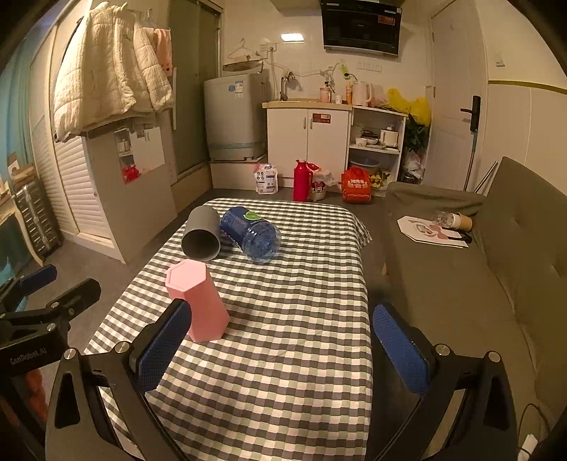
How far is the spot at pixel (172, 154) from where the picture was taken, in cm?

145.3cm

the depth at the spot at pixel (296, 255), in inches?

15.6in

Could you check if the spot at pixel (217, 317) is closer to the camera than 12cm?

no

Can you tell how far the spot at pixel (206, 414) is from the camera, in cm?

16.9cm

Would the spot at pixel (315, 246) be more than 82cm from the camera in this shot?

no

